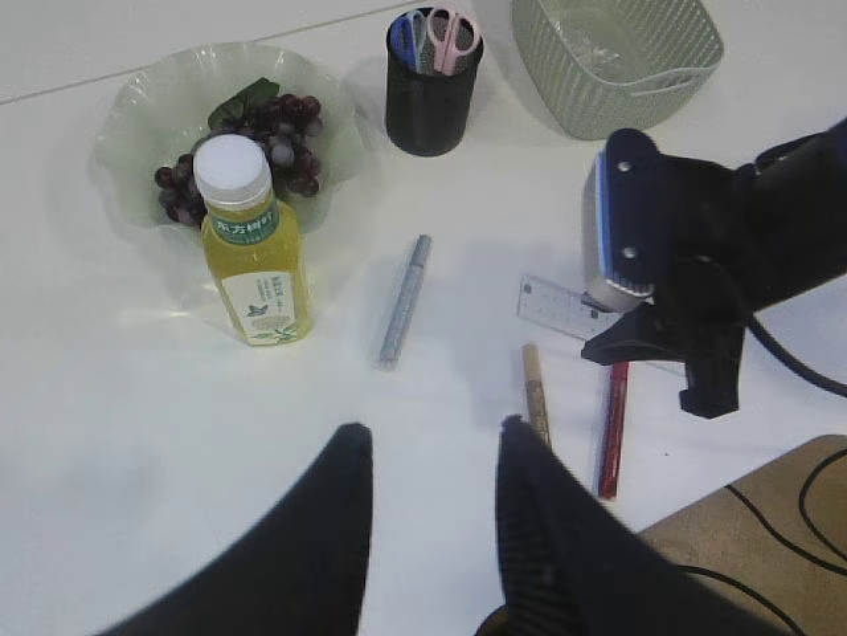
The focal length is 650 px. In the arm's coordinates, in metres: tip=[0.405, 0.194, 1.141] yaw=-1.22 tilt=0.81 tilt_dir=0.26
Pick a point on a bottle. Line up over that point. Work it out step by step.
Bottle: pixel (252, 231)
Where the gripper would land: (377, 570)
Offset right in the image ≈ -0.087 m
Offset up in the image ≈ 0.180 m
Image right, in the arm's axes = (cos(yaw), sin(yaw)) = (cos(-1.22), sin(-1.22)) = (0.344, -0.939)
Image up, in the arm's axes = (-sin(yaw), cos(yaw)) = (0.939, 0.344)
Move = offset right * image right + offset up * image up = -0.087 * (0.344, -0.939) + 0.180 * (0.939, 0.344) = (0.139, 0.144) m
New position = tip + move = (0.405, 0.194) + (0.139, 0.144) = (0.544, 0.338) m
Length of the move = sqrt(0.139^2 + 0.144^2) = 0.200 m
Already lined up (within 0.02 m)? 0.200 >= 0.02, so no
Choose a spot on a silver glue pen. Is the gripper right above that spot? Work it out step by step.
Silver glue pen: pixel (401, 317)
Where the gripper would land: (377, 570)
Offset right in the image ≈ 0.012 m
Offset up in the image ≈ 0.192 m
Image right, in the arm's axes = (cos(yaw), sin(yaw)) = (cos(-1.22), sin(-1.22)) = (0.344, -0.939)
Image up, in the arm's axes = (-sin(yaw), cos(yaw)) = (0.939, 0.344)
Move = offset right * image right + offset up * image up = 0.012 * (0.344, -0.939) + 0.192 * (0.939, 0.344) = (0.184, 0.055) m
New position = tip + move = (0.405, 0.194) + (0.184, 0.055) = (0.589, 0.249) m
Length of the move = sqrt(0.184^2 + 0.055^2) = 0.192 m
Lined up (within 0.02 m)? 0.192 >= 0.02, so no
